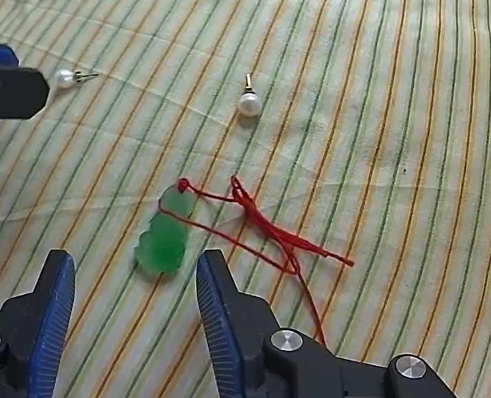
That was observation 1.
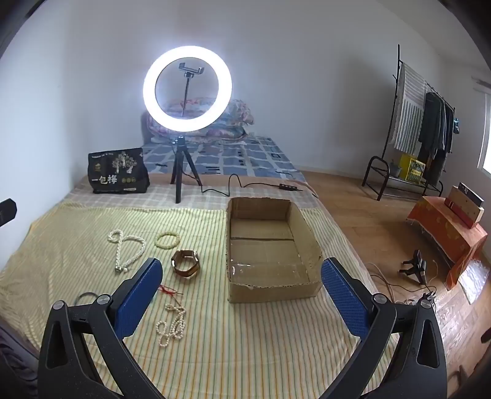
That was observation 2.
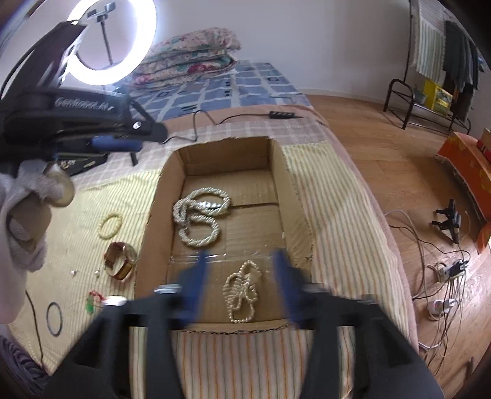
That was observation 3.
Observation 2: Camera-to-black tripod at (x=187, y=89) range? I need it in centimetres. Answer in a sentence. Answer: The distance between the camera and the black tripod at (x=187, y=89) comes out to 44.3 cm.
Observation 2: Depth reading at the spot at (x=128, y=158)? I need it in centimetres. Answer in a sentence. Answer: From where the picture was taken, the spot at (x=128, y=158) is about 53.6 cm away.
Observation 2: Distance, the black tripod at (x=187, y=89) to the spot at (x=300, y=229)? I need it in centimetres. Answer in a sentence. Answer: The direct distance between the black tripod at (x=187, y=89) and the spot at (x=300, y=229) works out to 47.6 cm.
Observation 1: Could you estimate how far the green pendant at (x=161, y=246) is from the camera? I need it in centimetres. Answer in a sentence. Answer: The camera is separated from the green pendant at (x=161, y=246) by 14.0 cm.
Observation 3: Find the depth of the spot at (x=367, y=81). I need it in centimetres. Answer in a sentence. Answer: The camera is separated from the spot at (x=367, y=81) by 122.2 cm.
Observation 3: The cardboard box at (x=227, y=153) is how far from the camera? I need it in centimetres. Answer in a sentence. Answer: The estimated depth of the cardboard box at (x=227, y=153) from the camera is 30.6 cm.
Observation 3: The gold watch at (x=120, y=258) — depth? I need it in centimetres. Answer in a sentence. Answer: By my estimate, the gold watch at (x=120, y=258) is 24.5 cm from the camera.
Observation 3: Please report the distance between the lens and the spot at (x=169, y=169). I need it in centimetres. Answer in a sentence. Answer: From the lens, the spot at (x=169, y=169) is about 27.6 cm away.
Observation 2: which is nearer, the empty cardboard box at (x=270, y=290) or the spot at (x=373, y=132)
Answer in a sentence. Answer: Of the empty cardboard box at (x=270, y=290) and the spot at (x=373, y=132), the lower depth value goes to the empty cardboard box at (x=270, y=290).
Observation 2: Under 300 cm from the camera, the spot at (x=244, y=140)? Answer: Yes.
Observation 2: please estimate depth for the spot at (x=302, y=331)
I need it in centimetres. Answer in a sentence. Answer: Measured from the camera, the spot at (x=302, y=331) is 24.7 cm away.
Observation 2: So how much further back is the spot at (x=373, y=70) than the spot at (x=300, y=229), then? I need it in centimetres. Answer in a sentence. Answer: Measured from the camera, the spot at (x=373, y=70) sits behind the spot at (x=300, y=229) by 84.0 cm.
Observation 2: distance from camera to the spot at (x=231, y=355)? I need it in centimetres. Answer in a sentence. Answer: The spot at (x=231, y=355) is at a depth of 21.0 cm.
